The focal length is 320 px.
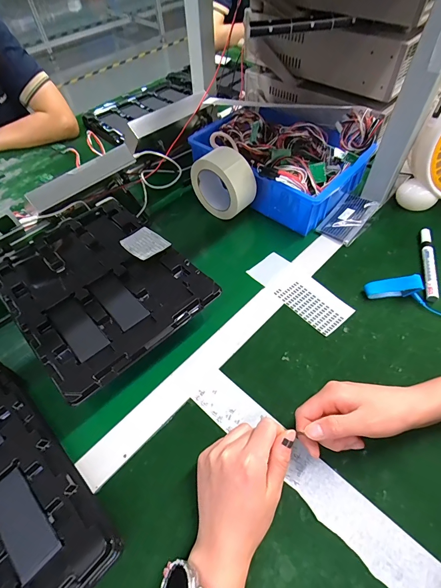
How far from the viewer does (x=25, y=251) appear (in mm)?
474

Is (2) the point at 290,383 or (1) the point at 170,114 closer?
(2) the point at 290,383

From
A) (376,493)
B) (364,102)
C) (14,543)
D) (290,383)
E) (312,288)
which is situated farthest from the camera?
(364,102)

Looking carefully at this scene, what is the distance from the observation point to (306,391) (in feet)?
1.31

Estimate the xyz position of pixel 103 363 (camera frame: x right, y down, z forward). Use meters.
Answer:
(-0.131, 0.078, 0.356)

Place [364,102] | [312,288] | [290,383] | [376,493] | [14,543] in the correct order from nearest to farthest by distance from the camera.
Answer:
[14,543], [376,493], [290,383], [312,288], [364,102]

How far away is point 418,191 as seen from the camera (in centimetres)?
55.5

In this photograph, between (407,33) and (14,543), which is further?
(407,33)

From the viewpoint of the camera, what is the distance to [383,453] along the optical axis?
353mm

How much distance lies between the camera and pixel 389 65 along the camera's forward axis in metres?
0.53

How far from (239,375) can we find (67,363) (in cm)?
20.6

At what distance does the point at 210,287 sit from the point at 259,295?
0.11 meters

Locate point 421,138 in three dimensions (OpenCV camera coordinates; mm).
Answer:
(313, -243, 498)

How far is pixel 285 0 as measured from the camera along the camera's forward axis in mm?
553

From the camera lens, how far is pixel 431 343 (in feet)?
1.40

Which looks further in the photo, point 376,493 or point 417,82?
point 417,82

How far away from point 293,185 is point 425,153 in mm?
240

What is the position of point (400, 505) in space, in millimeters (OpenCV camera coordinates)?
(184, 216, 325)

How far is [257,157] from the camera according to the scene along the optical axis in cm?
59.0

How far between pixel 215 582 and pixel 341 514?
0.465 feet

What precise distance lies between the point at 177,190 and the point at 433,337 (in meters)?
0.52

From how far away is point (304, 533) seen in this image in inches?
12.47

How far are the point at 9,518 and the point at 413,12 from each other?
79.2 centimetres
